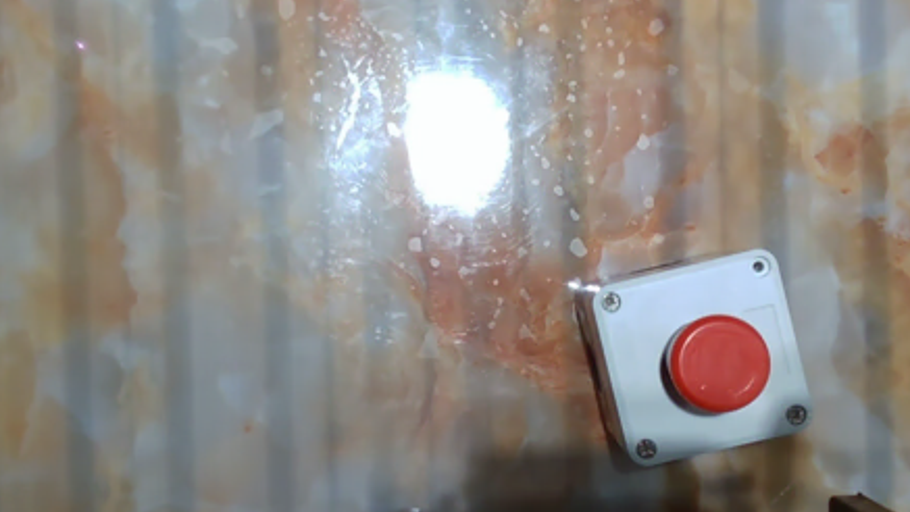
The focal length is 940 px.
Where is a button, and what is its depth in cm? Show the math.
Location: (717, 350)
Opposite edges: (669, 364), (769, 364)
Span in the image = 769 - 669 = 100 px
Actual span ≈ 3.5 cm
Depth = focal length · actual span / span in the image = 940 · 3.5 / 100 = 32.9 cm
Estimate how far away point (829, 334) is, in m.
0.43
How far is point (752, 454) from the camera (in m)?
0.43
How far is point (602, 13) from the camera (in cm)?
42.6
